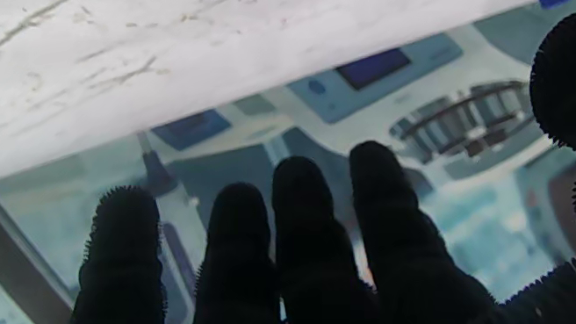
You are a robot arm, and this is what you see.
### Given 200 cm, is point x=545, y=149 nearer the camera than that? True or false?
True

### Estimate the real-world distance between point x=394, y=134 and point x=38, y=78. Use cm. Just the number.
59.5

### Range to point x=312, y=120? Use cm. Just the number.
72.5

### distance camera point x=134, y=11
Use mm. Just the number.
172

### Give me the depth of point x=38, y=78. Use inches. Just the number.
8.6

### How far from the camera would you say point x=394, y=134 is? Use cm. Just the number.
74.6

